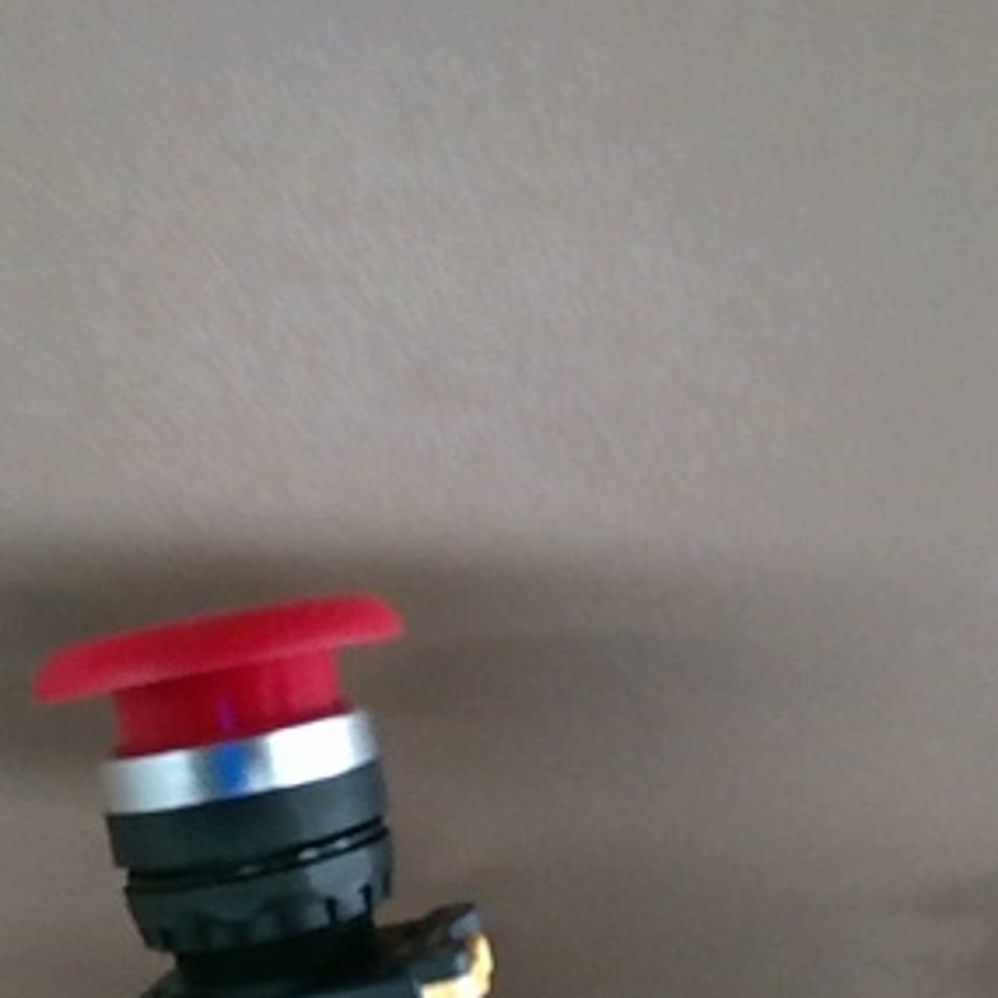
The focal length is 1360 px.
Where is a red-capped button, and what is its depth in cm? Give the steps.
Position in the image: (239, 674)
Opposite edges: (210, 616), (232, 736)
Span in the image = √((232 - 210)² + (736 - 616)²) = 122 px
Physical span ≈ 1.3 cm
Distance from the camera = focal length × physical span / span in the image = 1360 × 1.3 / 122 = 14.5 cm
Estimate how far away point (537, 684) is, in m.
0.19
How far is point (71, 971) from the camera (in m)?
0.19
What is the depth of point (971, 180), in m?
0.18
